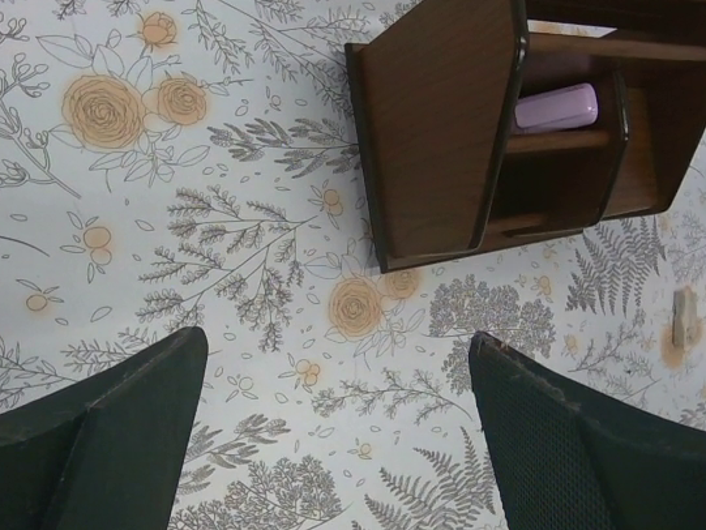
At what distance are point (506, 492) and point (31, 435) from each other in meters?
0.096

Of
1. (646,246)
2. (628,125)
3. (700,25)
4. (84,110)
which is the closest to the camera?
(84,110)

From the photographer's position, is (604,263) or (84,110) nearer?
(84,110)

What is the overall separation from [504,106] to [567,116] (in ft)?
0.270

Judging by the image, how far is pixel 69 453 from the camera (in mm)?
75

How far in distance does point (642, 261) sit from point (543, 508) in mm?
466

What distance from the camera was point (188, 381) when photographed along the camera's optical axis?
5.26 inches

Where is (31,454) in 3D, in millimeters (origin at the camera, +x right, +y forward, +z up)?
(-43, 66, -25)

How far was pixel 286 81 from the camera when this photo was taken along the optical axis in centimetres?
31.5

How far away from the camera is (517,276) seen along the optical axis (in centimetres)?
40.7

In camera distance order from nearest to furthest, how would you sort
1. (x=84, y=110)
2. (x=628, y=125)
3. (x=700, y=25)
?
1. (x=84, y=110)
2. (x=628, y=125)
3. (x=700, y=25)

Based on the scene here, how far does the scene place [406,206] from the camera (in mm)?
305

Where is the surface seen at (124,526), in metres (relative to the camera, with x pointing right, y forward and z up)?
(-0.043, 0.094, -0.050)

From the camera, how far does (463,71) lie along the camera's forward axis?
0.249 metres

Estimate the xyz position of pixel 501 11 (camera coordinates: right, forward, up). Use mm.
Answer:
(64, 224, 109)

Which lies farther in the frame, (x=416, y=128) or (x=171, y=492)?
(x=416, y=128)

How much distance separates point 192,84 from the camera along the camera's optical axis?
287mm

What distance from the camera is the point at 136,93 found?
27.1 cm

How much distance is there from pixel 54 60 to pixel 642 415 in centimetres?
28.9

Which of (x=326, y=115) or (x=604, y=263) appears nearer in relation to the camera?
(x=326, y=115)

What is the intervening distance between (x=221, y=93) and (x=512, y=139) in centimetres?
16.3

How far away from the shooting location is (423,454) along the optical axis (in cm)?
35.4

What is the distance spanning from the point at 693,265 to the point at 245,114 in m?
0.485
